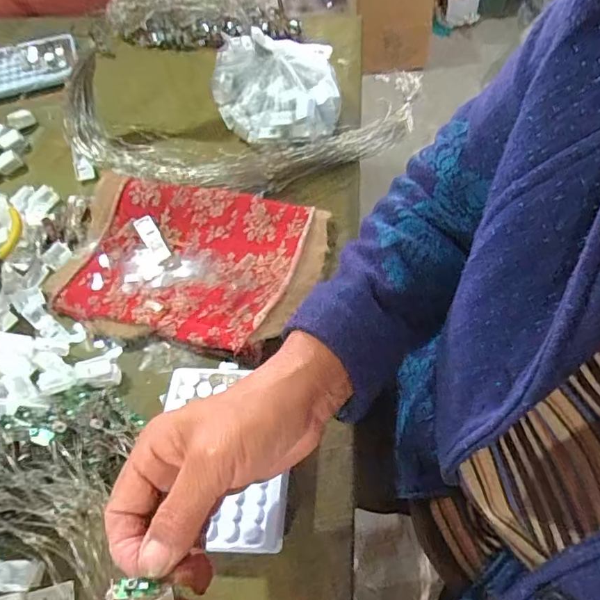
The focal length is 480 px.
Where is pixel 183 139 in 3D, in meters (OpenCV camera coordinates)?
(-0.136, -0.190, 0.591)

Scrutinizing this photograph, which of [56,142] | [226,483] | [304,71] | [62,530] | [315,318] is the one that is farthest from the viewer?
[56,142]

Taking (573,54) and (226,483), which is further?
(226,483)

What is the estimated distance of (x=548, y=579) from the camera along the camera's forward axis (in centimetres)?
20.2

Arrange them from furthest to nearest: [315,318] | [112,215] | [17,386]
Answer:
[112,215] > [17,386] > [315,318]

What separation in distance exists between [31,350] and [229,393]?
10.53 inches

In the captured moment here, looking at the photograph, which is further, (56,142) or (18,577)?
(56,142)

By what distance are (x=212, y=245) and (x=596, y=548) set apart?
39.8 cm

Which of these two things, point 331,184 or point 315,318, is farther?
point 331,184

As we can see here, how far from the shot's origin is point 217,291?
460 millimetres

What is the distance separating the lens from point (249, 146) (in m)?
0.562

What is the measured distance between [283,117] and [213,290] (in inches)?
8.34

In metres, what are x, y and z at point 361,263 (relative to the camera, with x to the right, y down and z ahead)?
(0.040, -0.024, 0.308)

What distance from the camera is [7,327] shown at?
0.469 m

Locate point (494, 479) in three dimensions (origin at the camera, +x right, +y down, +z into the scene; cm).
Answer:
(11.8, 10.8, 27.9)

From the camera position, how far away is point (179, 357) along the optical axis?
1.445 feet

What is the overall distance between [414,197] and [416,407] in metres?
0.189

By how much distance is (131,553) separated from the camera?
0.237 m

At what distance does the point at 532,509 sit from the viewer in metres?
0.262

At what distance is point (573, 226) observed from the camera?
20.0cm

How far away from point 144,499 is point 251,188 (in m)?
0.343

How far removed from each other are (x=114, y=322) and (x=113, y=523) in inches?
9.31

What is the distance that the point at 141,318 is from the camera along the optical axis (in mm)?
447
